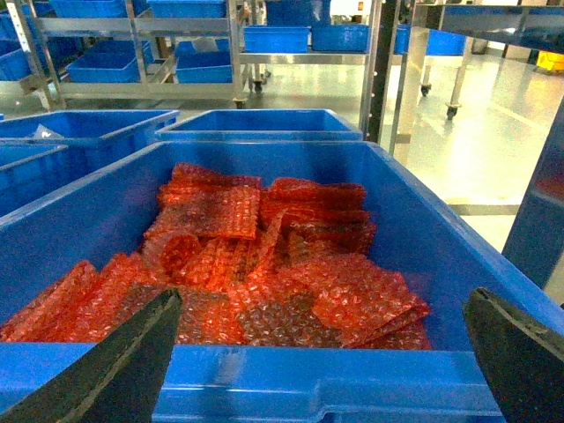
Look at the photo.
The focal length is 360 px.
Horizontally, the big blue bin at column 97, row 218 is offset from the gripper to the left.
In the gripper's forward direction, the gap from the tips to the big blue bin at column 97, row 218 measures 23.8 centimetres.
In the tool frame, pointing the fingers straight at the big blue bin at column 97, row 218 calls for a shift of 21.2 centimetres to the left and 11.5 centimetres down.
